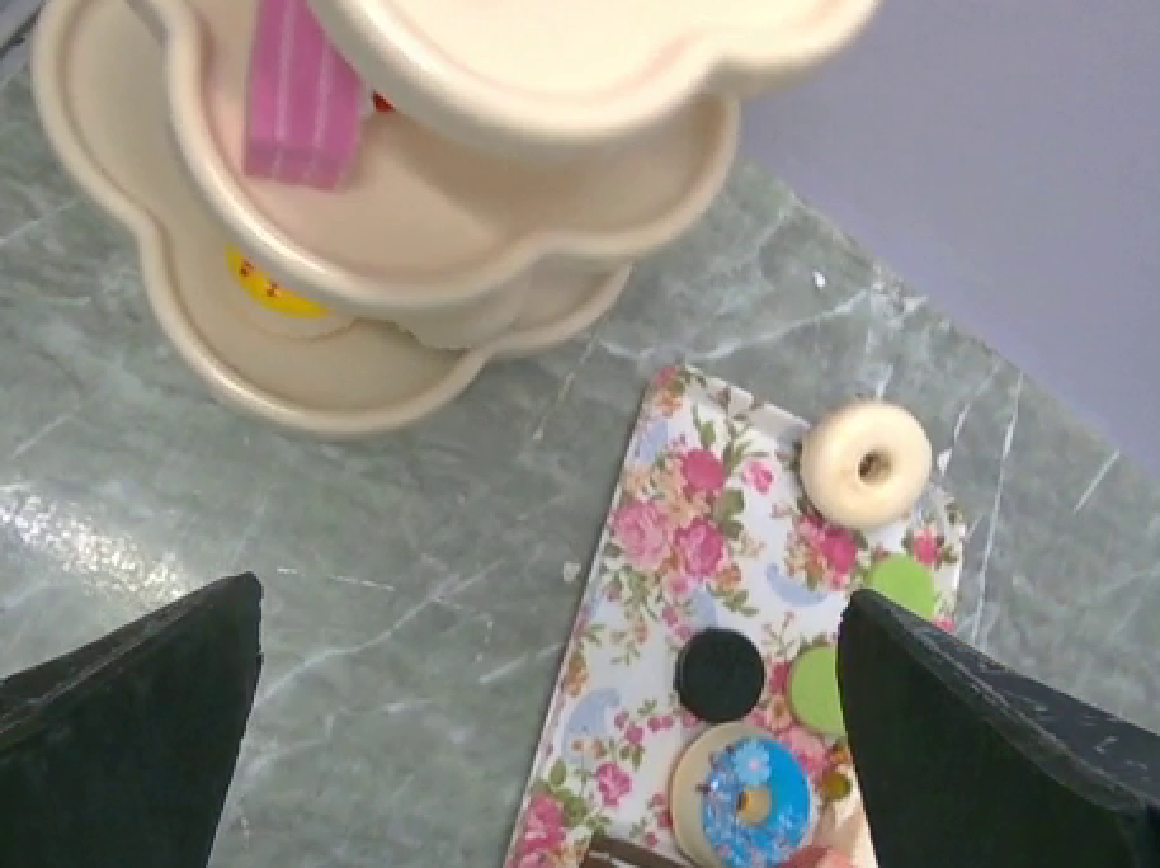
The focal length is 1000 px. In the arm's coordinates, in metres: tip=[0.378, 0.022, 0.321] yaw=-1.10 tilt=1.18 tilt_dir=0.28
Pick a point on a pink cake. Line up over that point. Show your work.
Pink cake: at (303, 92)
Going straight down, the gripper lands at: (266, 691)
Offset right in the image ≈ -0.027 m (measured in the arm's xy plane; from this camera angle, the point appears right of the landing spot)
Offset up in the image ≈ 0.174 m
Image right, in the arm's axes = (cos(yaw), sin(yaw)) = (cos(-1.10), sin(-1.10)) = (0.454, -0.891)
Image up, in the arm's axes = (-sin(yaw), cos(yaw)) = (0.891, 0.454)
Move = offset right * image right + offset up * image up = -0.027 * (0.454, -0.891) + 0.174 * (0.891, 0.454) = (0.143, 0.103) m
Target = tip + move = (0.378, 0.022) + (0.143, 0.103) = (0.521, 0.125) m
Length of the move = sqrt(0.143^2 + 0.103^2) = 0.176 m
Lined up before moving (within 0.02 m)? 0.176 >= 0.02, so no
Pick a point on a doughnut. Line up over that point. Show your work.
Doughnut: at (869, 455)
Going straight down, the gripper lands at: (266, 691)
Offset right in the image ≈ 0.295 m
Offset up in the image ≈ 0.133 m
Image right, in the arm's axes = (cos(yaw), sin(yaw)) = (cos(-1.10), sin(-1.10)) = (0.454, -0.891)
Image up, in the arm's axes = (-sin(yaw), cos(yaw)) = (0.891, 0.454)
Move = offset right * image right + offset up * image up = 0.295 * (0.454, -0.891) + 0.133 * (0.891, 0.454) = (0.252, -0.202) m
Target = tip + move = (0.378, 0.022) + (0.252, -0.202) = (0.630, -0.180) m
Length of the move = sqrt(0.252^2 + (-0.202)^2) = 0.323 m
Lined up before moving (within 0.02 m)? 0.323 >= 0.02, so no
